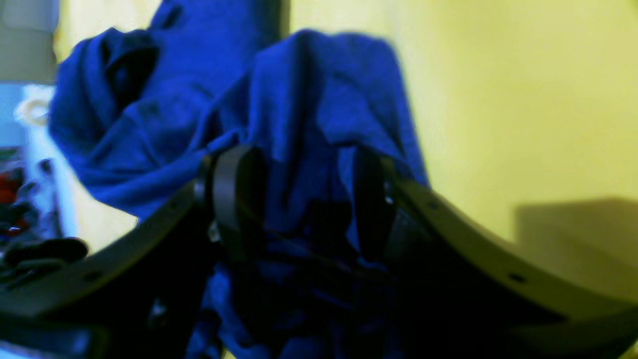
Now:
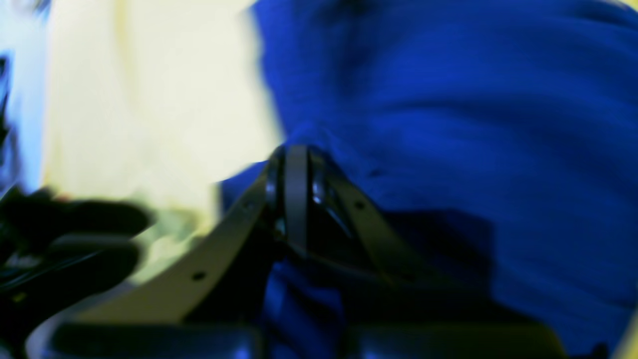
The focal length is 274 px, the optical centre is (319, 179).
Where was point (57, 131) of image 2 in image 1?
[83, 222]
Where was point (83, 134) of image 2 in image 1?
[92, 218]
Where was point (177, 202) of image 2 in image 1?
hidden
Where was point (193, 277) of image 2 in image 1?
on the gripper
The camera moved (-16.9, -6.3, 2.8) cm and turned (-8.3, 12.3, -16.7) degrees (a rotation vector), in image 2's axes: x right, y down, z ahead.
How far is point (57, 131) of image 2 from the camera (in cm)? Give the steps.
Match in image 1: (83, 222)
Lens distortion: small
With the camera's turn undone = (83, 222) rotated by (8.3, -12.3, 16.7) degrees = (-44, 90)
Parallax in x = -44 − 57 = -101 px
Pixels from centre = -44 − 319 = -363 px
Depth = (focal length × move right − pixels from centre × move ahead) ÷ parallax = (274 × (-16.9) − (-363) × 2.8) ÷ (-101) = (-4630.6 − (-1016.4)) ÷ (-101) = -3614.2 ÷ (-101) = 35.8 cm
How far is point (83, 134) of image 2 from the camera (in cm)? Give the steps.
Match in image 1: (92, 218)
Lens distortion: small
With the camera's turn undone = (92, 218) rotated by (8.3, -12.3, 16.7) degrees = (-29, 89)
Parallax in x = -29 − 83 = -112 px
Pixels from centre = -29 − 319 = -348 px
Depth = (focal length × move right − pixels from centre × move ahead) ÷ parallax = (274 × (-16.9) − (-348) × 2.8) ÷ (-112) = (-4630.6 − (-974.4)) ÷ (-112) = -3656.2 ÷ (-112) = 32.6 cm
